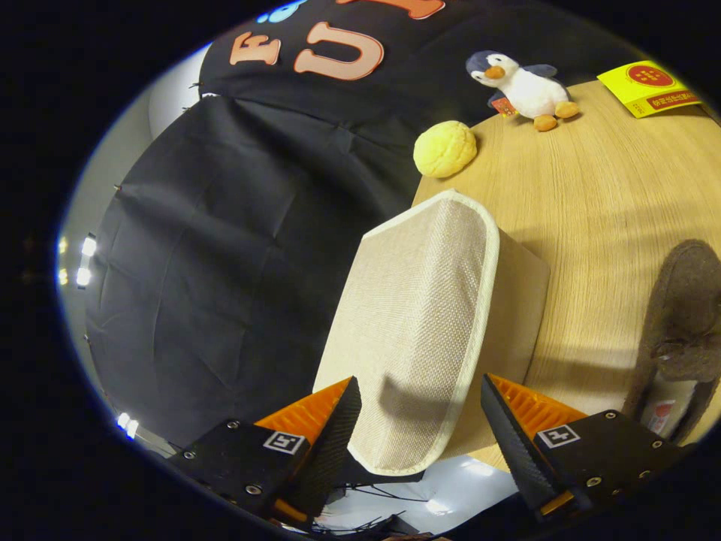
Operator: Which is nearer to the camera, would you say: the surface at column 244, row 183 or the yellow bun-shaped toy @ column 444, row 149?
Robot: The yellow bun-shaped toy @ column 444, row 149
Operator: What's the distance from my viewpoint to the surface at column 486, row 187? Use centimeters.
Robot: 40.7 cm
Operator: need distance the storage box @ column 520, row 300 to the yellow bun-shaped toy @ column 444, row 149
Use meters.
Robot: 0.422 m
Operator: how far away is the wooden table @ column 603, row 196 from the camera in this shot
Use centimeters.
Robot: 17.9 cm
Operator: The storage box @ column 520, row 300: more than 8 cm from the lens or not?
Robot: Yes
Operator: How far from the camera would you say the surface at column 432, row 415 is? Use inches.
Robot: 5.0 in
